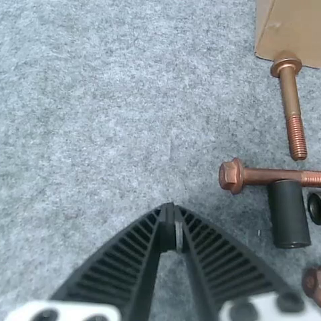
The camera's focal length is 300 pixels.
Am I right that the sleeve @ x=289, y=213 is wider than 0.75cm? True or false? true
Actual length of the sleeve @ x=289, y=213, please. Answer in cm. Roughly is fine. 4
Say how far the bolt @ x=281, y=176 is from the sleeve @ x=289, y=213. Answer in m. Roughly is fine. 0.02
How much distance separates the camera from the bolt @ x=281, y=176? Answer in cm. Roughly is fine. 17
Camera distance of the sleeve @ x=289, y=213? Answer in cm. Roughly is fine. 16
